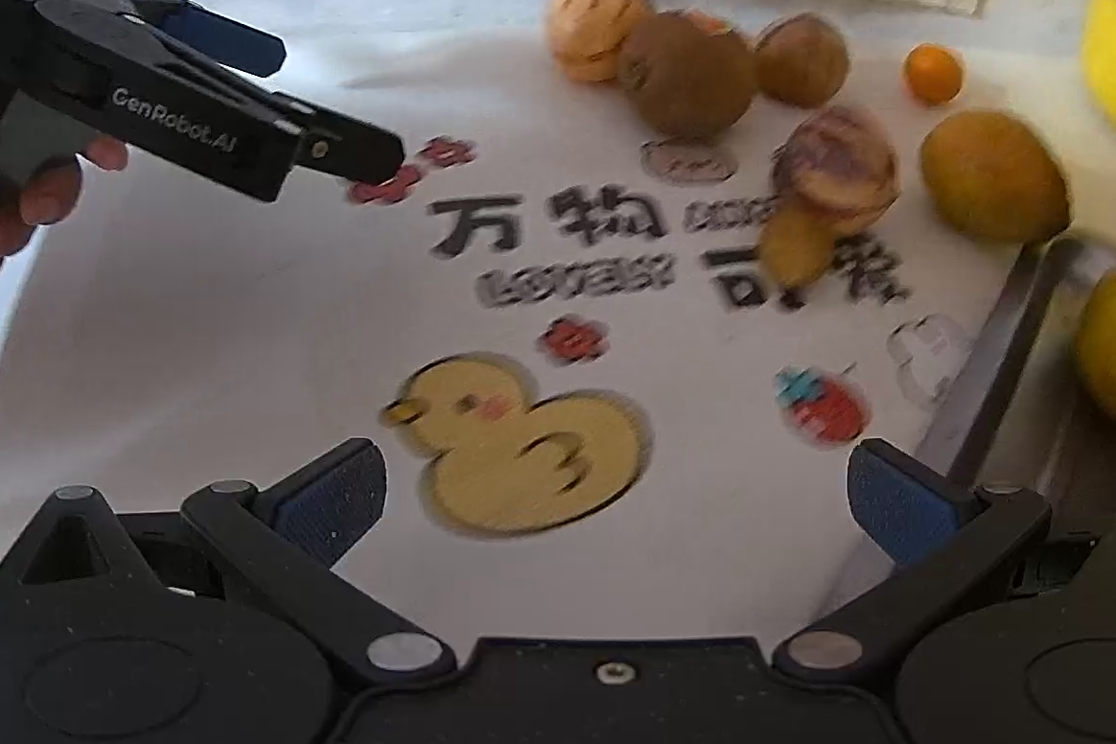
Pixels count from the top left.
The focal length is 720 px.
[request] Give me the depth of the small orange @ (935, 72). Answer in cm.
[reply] 35.3 centimetres
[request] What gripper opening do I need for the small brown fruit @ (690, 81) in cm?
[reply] 5.8 centimetres
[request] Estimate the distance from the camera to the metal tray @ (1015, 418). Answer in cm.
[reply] 20.9 centimetres
